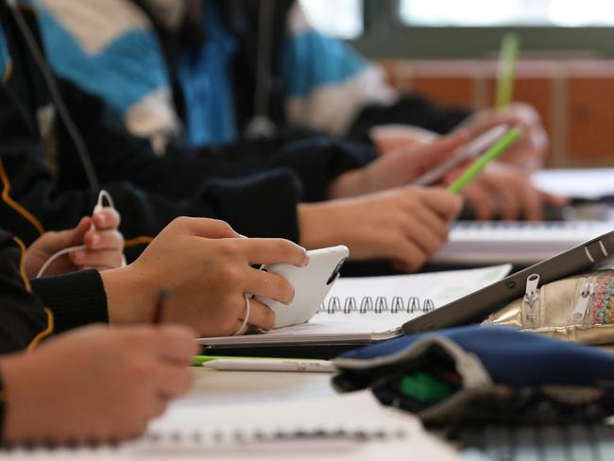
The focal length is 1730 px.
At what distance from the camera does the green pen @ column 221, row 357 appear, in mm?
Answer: About 1404mm from the camera.
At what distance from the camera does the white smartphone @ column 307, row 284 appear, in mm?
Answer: About 1440mm from the camera.
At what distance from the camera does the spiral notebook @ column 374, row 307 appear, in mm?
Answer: About 1534mm from the camera.
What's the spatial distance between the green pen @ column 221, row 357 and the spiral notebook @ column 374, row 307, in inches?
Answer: approx 7.3in
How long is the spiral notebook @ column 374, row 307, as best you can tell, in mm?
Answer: It's about 282mm long.
